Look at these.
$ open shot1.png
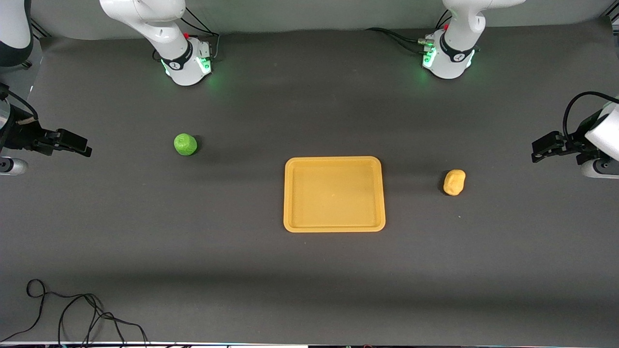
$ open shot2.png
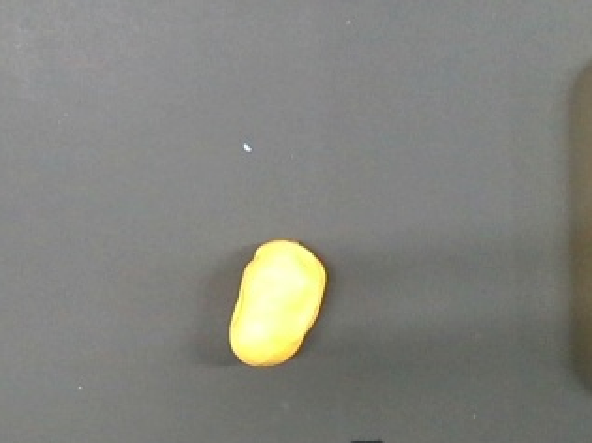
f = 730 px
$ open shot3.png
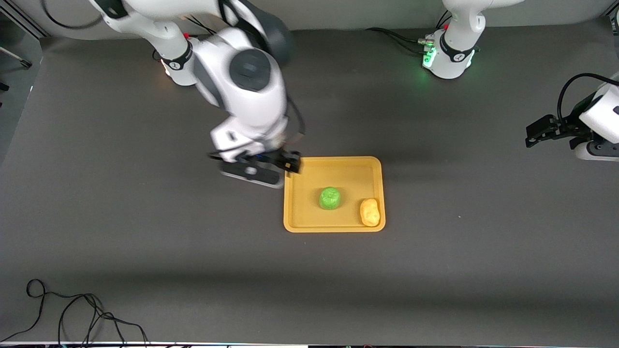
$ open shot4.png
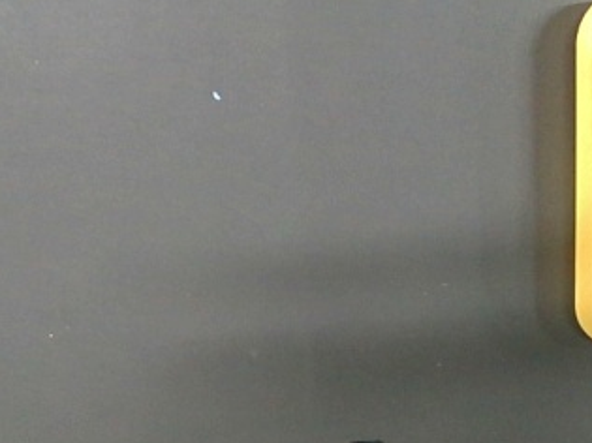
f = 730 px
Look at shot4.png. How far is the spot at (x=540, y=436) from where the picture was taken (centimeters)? 62.5
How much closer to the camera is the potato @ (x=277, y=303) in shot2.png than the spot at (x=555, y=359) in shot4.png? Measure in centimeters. 11.1
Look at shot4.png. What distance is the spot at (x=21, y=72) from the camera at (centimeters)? 51.3
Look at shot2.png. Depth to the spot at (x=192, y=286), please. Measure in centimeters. 54.9
